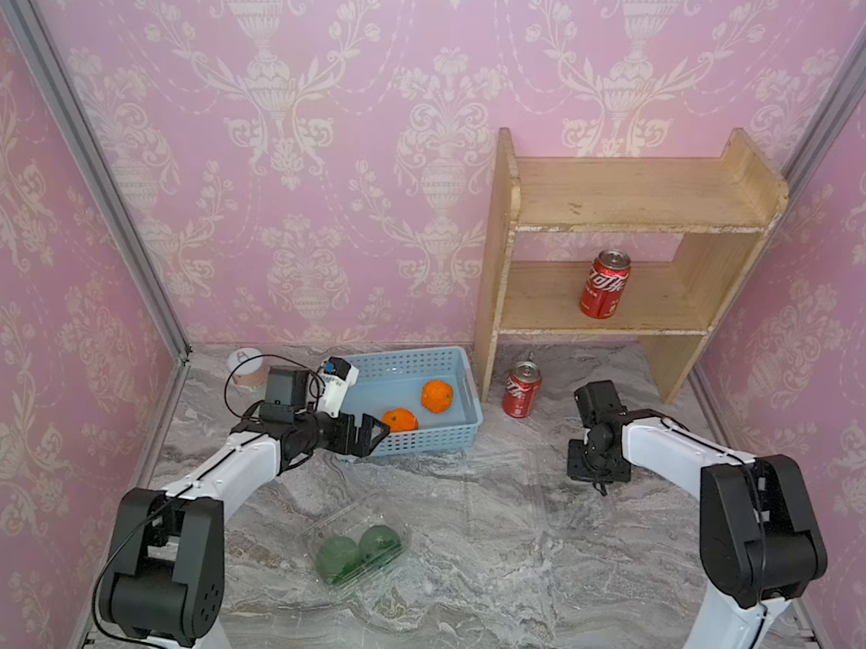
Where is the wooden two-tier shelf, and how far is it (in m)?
(676, 307), 0.998 m
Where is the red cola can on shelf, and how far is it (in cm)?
(601, 299), 95.0 cm
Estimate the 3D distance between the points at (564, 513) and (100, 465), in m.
0.850
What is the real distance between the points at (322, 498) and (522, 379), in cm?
43.9
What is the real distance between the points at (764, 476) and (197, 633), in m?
0.577
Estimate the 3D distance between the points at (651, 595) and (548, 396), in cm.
43.1
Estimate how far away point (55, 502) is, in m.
0.841
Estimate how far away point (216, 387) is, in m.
1.163
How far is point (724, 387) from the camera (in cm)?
116.7
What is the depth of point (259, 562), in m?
0.910
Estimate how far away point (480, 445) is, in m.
1.060
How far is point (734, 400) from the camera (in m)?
1.131
